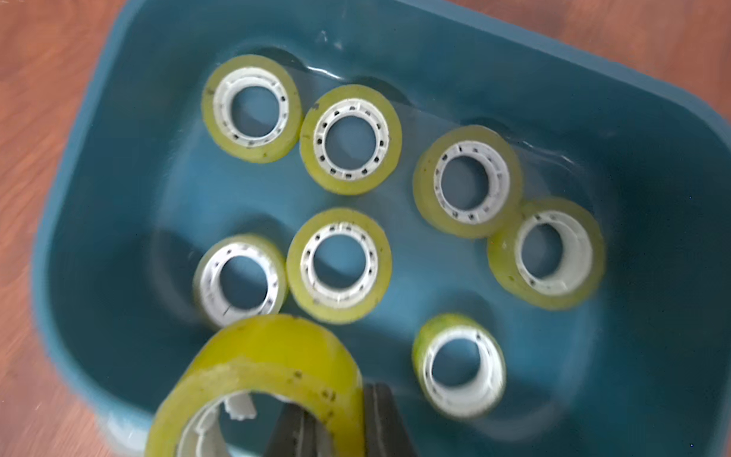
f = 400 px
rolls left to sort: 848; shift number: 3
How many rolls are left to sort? There are 848 rolls left to sort.
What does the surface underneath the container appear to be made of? Brown wood
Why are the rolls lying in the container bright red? They aren't red; the rolls are a yellowish-green colour with white cores.
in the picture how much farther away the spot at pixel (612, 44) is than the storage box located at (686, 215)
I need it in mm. 41 millimetres
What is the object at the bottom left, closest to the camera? It is a roll of yellowish tape held by the gripper.
